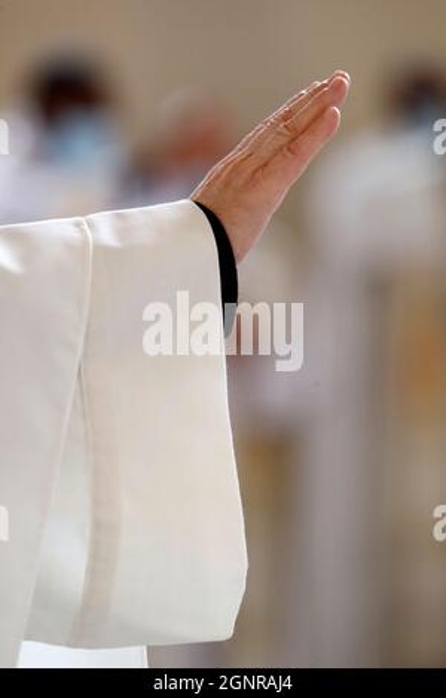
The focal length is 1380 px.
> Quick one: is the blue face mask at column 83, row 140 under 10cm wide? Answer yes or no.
no
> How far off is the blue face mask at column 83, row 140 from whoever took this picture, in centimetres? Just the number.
307
